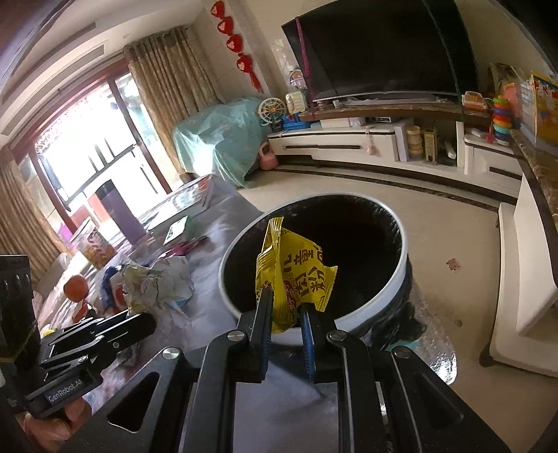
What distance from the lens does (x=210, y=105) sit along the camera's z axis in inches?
84.24

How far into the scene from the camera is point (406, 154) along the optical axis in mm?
989

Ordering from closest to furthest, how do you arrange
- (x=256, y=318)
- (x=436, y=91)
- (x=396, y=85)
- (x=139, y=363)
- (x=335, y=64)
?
(x=256, y=318), (x=139, y=363), (x=436, y=91), (x=396, y=85), (x=335, y=64)

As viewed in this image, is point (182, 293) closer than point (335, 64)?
Yes

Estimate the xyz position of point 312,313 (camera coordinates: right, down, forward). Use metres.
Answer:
(0.013, 0.033, 0.093)

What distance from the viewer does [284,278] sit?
0.116 m

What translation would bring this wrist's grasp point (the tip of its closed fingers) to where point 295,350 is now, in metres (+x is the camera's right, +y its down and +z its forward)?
(0.008, 0.051, 0.026)

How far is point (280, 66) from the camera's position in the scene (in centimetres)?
143.1

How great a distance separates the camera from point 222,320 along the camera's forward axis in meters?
0.204

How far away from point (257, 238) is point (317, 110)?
1.368 m

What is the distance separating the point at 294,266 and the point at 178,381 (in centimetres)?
8.2

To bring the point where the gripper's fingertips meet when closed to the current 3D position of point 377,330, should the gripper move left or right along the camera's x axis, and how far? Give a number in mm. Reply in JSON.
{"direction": "right", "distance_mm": 70}

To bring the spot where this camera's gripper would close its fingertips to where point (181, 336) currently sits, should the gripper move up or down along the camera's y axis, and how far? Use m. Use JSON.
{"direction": "down", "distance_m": 0.074}

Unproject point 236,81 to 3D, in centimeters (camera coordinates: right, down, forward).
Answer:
(-52.2, -173.9, 185.1)

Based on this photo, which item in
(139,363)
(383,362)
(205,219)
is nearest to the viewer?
(383,362)

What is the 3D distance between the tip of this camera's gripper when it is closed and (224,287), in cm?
9.9

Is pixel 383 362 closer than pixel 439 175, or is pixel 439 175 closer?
pixel 383 362

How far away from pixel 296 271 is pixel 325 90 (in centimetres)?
152.5

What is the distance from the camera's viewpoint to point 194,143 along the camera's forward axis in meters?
1.746

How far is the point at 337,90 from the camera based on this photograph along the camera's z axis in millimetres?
1143

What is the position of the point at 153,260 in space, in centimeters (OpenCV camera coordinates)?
(-26.0, 4.0, 37.2)

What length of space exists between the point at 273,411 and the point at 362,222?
0.225 metres

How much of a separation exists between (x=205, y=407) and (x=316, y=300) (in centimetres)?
7.9

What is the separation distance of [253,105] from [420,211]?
158.8 cm

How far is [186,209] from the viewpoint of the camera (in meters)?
0.426

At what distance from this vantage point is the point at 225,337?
73 mm
